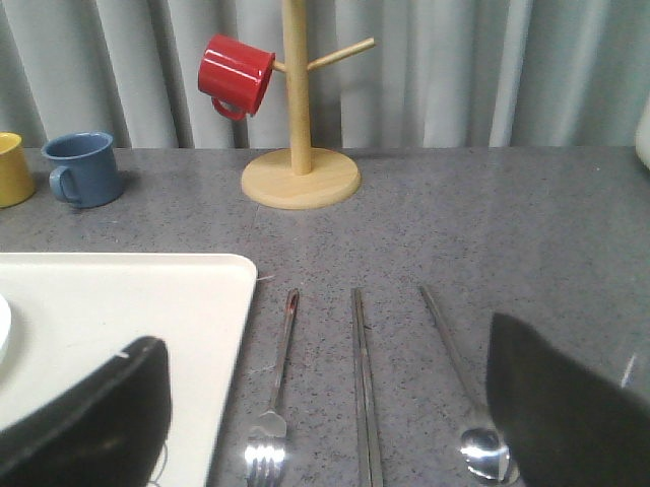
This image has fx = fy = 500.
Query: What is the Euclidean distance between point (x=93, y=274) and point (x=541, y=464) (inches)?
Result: 18.2 inches
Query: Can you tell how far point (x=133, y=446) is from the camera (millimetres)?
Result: 96 millimetres
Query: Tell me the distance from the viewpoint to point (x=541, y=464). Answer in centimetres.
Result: 9.3 centimetres
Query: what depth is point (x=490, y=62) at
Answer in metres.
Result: 0.661 metres
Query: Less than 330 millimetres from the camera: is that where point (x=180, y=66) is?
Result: No
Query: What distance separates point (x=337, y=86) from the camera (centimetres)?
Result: 68.3 centimetres
